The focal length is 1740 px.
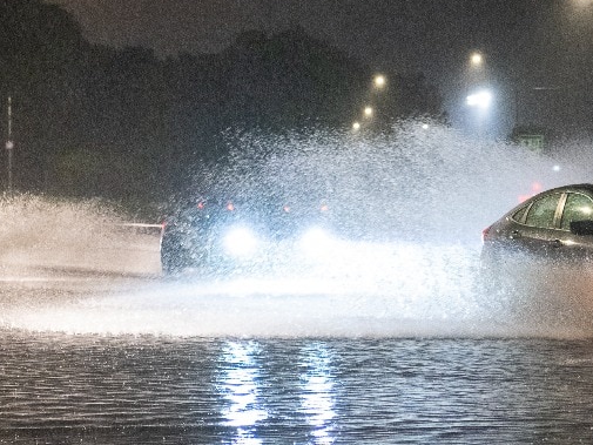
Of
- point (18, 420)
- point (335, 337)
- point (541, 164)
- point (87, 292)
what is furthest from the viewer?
point (541, 164)

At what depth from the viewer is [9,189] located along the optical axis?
72754 millimetres

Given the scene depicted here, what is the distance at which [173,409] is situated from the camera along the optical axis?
10751mm

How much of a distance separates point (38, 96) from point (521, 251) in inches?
2179

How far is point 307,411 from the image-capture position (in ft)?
34.6

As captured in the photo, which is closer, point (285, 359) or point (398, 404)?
point (398, 404)

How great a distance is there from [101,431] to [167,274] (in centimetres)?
1825

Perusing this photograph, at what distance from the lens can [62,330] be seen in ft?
54.0

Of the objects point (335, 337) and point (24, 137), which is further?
point (24, 137)

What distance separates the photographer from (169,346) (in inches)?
579

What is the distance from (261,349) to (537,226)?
4034mm

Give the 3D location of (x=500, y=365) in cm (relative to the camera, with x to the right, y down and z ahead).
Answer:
(150, 106, 1282)

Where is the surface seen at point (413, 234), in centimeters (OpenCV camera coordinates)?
(249, 25, 3708)

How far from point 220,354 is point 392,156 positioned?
180 ft

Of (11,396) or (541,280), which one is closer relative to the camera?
(11,396)

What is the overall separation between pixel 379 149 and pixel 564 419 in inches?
2584

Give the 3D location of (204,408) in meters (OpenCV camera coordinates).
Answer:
(-0.55, 1.13, 10.78)

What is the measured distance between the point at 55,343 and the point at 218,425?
5.33 metres

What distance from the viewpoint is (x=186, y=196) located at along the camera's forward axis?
31.8 meters

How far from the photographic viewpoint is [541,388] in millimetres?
11444

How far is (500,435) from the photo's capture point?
9.45 metres

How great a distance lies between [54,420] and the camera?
10.3 metres

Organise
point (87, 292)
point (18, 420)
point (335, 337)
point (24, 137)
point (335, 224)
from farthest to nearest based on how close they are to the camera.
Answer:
1. point (24, 137)
2. point (335, 224)
3. point (87, 292)
4. point (335, 337)
5. point (18, 420)
